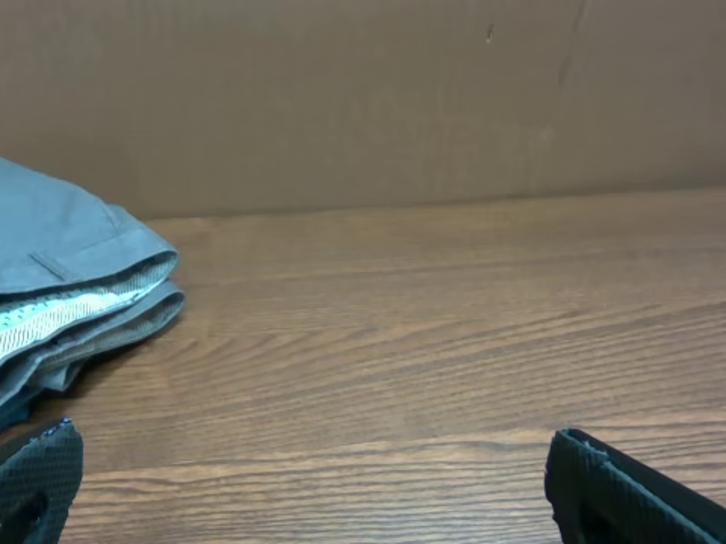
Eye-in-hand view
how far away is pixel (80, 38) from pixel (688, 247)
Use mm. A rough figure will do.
675 mm
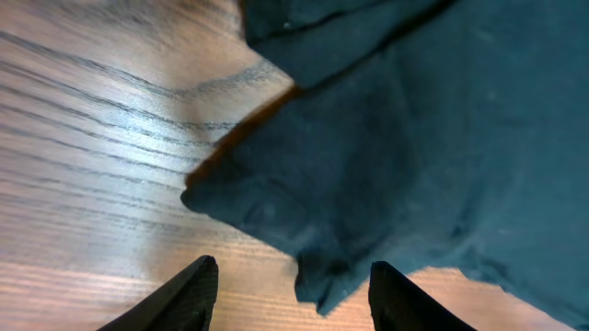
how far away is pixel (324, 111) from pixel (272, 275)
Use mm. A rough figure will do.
99 mm
